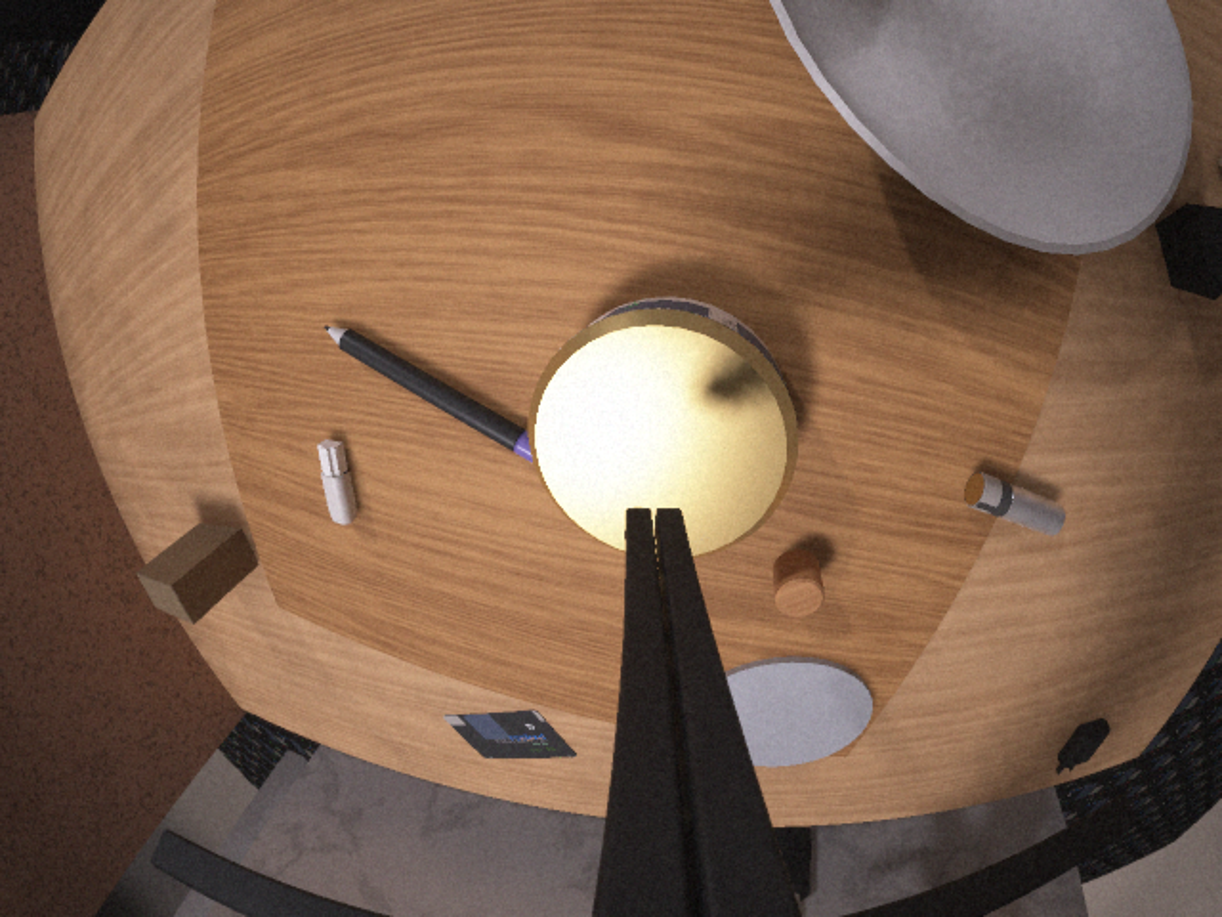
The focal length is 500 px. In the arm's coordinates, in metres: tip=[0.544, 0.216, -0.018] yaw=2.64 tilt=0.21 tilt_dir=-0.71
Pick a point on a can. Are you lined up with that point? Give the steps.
Can: at (665, 423)
Spot straight below the gripper: (671, 445)
Error right in the picture ≈ -0.002 m
Error up in the picture ≈ 0.007 m
Picture right, in the arm's axes = (cos(yaw), sin(yaw)) = (cos(2.64), sin(2.64)) = (-0.877, 0.481)
Picture up, in the arm's axes = (-sin(yaw), cos(yaw)) = (-0.481, -0.877)
Move = error right * picture right + error up * picture up = -0.002 * (-0.877, 0.481) + 0.007 * (-0.481, -0.877) = (-0.002, -0.007) m
Goal = tip + move = (0.544, 0.216) + (-0.002, -0.007) = (0.542, 0.209) m
Length of the move = sqrt((-0.002)^2 + (-0.007)^2) = 0.007 m
Lined up (within 0.02 m)? 0.007 < 0.02, so yes
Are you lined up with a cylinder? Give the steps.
Cylinder: at (797, 583)
Spot straight below the gripper: (671, 445)
Error right in the picture ≈ 0.051 m
Error up in the picture ≈ -0.058 m
Picture right, in the arm's axes = (cos(yaw), sin(yaw)) = (cos(2.64), sin(2.64)) = (-0.877, 0.481)
Picture up, in the arm's axes = (-sin(yaw), cos(yaw)) = (-0.481, -0.877)
Move = error right * picture right + error up * picture up = 0.051 * (-0.877, 0.481) + (-0.058) * (-0.481, -0.877) = (-0.017, 0.075) m
Goal = tip + move = (0.544, 0.216) + (-0.017, 0.075) = (0.527, 0.291) m
Length of the move = sqrt((-0.017)^2 + 0.075^2) = 0.077 m
Lined up (within 0.02 m)? 0.077 >= 0.02, so no
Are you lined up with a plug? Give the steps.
Plug: at (337, 482)
Spot straight below the gripper: (671, 445)
Error right in the picture ≈ -0.158 m
Error up in the picture ≈ -0.048 m
Picture right, in the arm's axes = (cos(yaw), sin(yaw)) = (cos(2.64), sin(2.64)) = (-0.877, 0.481)
Picture up, in the arm's axes = (-sin(yaw), cos(yaw)) = (-0.481, -0.877)
Move = error right * picture right + error up * picture up = -0.158 * (-0.877, 0.481) + (-0.048) * (-0.481, -0.877) = (0.162, -0.034) m
Goal = tip + move = (0.544, 0.216) + (0.162, -0.034) = (0.706, 0.182) m
Length of the move = sqrt(0.162^2 + (-0.034)^2) = 0.166 m
Lined up (within 0.02 m)? 0.166 >= 0.02, so no
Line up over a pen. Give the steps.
Pen: at (434, 390)
Spot straight below the gripper: (671, 445)
Error right in the picture ≈ -0.094 m
Error up in the picture ≈ 0.001 m
Picture right, in the arm's axes = (cos(yaw), sin(yaw)) = (cos(2.64), sin(2.64)) = (-0.877, 0.481)
Picture up, in the arm's axes = (-sin(yaw), cos(yaw)) = (-0.481, -0.877)
Move = error right * picture right + error up * picture up = -0.094 * (-0.877, 0.481) + 0.001 * (-0.481, -0.877) = (0.082, -0.046) m
Goal = tip + move = (0.544, 0.216) + (0.082, -0.046) = (0.626, 0.170) m
Length of the move = sqrt(0.082^2 + (-0.046)^2) = 0.094 m
Lined up before moving (within 0.02 m)? 0.094 >= 0.02, so no
